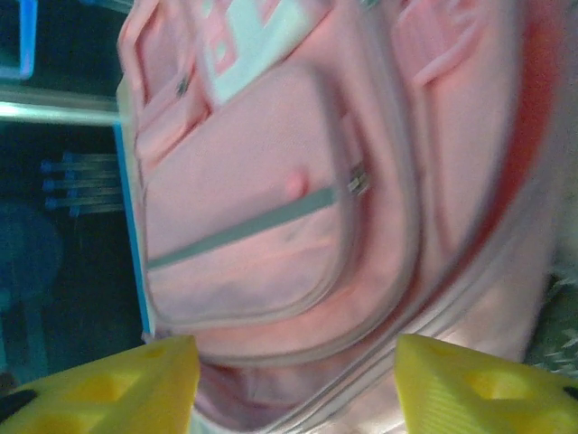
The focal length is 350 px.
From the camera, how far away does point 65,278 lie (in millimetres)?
691

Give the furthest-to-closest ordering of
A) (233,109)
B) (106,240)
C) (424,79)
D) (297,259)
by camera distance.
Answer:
(106,240)
(233,109)
(297,259)
(424,79)

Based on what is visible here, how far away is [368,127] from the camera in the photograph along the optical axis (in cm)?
16.5

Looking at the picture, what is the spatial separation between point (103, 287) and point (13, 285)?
0.493 feet

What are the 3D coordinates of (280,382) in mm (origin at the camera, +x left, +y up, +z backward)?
(6, -97, -211)

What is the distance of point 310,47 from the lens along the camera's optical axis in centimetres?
19.0

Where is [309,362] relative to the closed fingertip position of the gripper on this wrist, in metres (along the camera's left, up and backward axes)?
(-0.009, -0.045, -0.106)

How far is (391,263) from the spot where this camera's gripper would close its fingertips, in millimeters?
84

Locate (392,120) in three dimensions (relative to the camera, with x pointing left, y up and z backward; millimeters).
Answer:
(-45, 44, -157)

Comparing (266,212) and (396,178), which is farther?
(266,212)

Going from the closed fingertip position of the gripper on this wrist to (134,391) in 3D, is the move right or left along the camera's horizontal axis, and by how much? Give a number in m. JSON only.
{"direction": "left", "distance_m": 0.030}

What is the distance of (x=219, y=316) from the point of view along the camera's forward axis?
24.4 cm

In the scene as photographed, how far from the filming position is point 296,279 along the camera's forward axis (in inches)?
7.48

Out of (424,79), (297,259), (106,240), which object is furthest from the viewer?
(106,240)

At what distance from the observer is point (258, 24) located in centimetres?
21.4

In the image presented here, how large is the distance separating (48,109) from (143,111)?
476 millimetres

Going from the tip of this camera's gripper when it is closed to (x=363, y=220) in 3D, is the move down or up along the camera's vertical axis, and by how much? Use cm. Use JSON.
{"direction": "up", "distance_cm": 3.5}

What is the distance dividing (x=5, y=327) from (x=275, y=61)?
2.333ft

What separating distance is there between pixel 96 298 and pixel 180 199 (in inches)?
21.93

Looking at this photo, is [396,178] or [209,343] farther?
[209,343]

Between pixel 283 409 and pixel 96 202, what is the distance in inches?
27.41

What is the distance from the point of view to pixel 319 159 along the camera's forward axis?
17.9 centimetres

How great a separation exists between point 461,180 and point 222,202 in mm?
154

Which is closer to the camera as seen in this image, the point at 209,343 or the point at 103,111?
the point at 209,343

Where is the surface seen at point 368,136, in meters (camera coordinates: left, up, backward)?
(-0.037, 0.039, -0.166)

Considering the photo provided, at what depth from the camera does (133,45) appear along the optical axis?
36.5 centimetres

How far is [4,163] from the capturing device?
2.147ft
